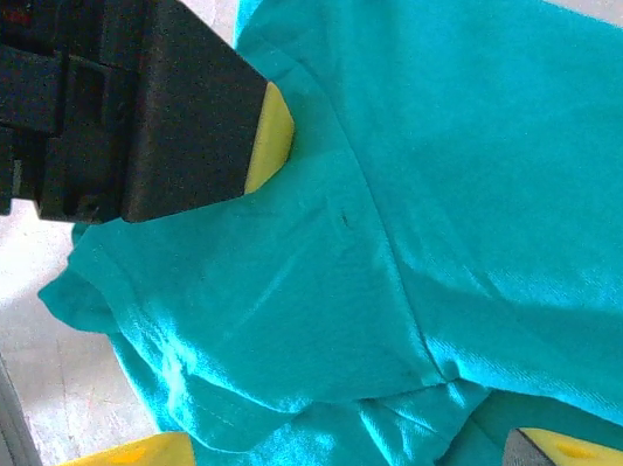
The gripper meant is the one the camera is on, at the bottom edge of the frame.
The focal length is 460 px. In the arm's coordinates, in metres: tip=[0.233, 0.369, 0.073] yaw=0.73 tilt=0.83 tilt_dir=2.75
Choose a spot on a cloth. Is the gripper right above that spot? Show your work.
Cloth: pixel (478, 256)
Spot straight below the gripper: (422, 438)
Gap right in the picture ~ 0.023 m
Gap up in the picture ~ 0.052 m
Picture right, in the arm's axes = (cos(yaw), sin(yaw)) = (cos(0.73), sin(0.73)) = (0.745, 0.667)
Picture up, in the arm's axes = (-sin(yaw), cos(yaw)) = (-0.667, 0.745)
Move = gap right * picture right + gap up * picture up = 0.023 * (0.745, 0.667) + 0.052 * (-0.667, 0.745) = (-0.018, 0.054) m
New position = tip + move = (0.233, 0.369) + (-0.018, 0.054) = (0.215, 0.423) m
Distance to move = sqrt((-0.018)**2 + 0.054**2) = 0.057 m
Lined up (within 0.02 m)? 0.057 >= 0.02, so no
